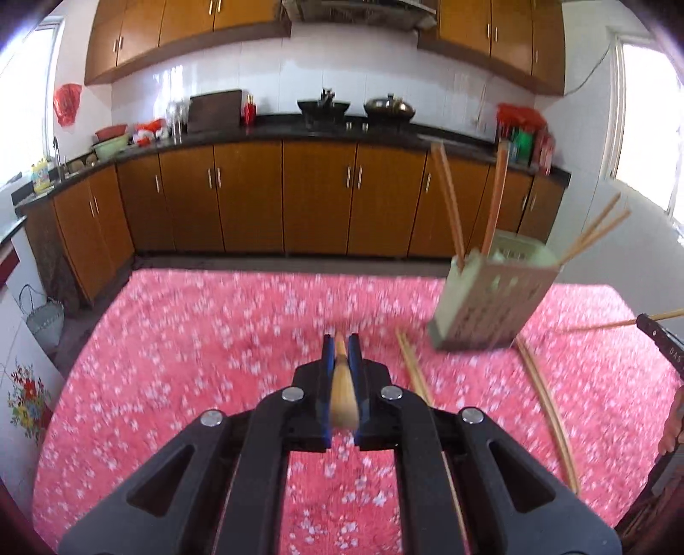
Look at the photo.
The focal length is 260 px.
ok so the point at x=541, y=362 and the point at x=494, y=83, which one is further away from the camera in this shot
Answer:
The point at x=494, y=83
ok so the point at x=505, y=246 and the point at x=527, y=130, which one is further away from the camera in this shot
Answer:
The point at x=527, y=130
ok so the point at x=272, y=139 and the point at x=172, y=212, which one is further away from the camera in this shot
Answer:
The point at x=172, y=212
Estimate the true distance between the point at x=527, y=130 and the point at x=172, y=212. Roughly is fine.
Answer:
~2.6 m
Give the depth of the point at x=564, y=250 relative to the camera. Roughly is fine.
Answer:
~1.4 m
